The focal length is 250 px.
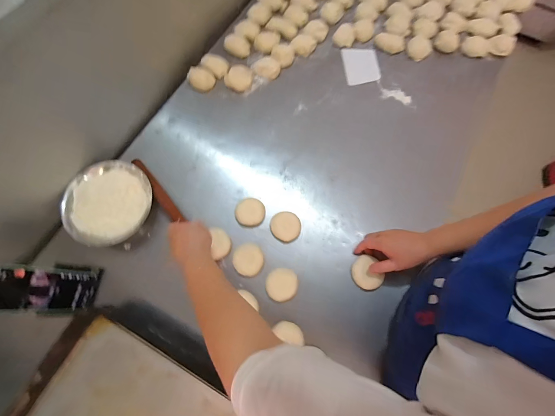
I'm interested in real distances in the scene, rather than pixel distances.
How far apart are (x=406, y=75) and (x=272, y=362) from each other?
80.4 cm

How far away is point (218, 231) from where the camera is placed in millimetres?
583

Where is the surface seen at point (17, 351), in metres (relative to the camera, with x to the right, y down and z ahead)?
(-0.579, 0.321, 0.561)

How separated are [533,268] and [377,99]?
0.62 m

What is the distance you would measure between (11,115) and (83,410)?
644 mm

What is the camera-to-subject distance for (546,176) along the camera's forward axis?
54.40 inches

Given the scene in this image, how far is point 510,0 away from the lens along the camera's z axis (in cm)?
80.3

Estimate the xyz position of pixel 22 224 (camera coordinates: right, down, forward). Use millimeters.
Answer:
(-620, 41, 610)

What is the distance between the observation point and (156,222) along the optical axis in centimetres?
59.7

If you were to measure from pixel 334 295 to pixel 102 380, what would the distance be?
1.529ft

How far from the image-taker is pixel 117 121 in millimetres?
715

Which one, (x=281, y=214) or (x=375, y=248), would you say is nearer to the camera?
(x=375, y=248)

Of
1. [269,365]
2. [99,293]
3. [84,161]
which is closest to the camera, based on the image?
[269,365]

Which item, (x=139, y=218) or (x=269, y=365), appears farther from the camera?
(x=139, y=218)

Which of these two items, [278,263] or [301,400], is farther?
[278,263]

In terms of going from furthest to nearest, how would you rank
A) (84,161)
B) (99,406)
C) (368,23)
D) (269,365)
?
1. (368,23)
2. (84,161)
3. (99,406)
4. (269,365)

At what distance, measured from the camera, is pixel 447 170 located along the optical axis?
69.5 centimetres

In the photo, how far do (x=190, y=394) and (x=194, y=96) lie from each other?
696 millimetres

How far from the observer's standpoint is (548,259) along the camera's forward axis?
198 mm

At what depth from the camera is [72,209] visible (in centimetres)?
55.8

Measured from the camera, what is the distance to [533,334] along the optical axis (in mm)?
169

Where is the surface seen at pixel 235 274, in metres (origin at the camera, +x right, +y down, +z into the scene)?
(-0.092, 0.146, 0.554)

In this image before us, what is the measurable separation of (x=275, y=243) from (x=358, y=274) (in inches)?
7.66
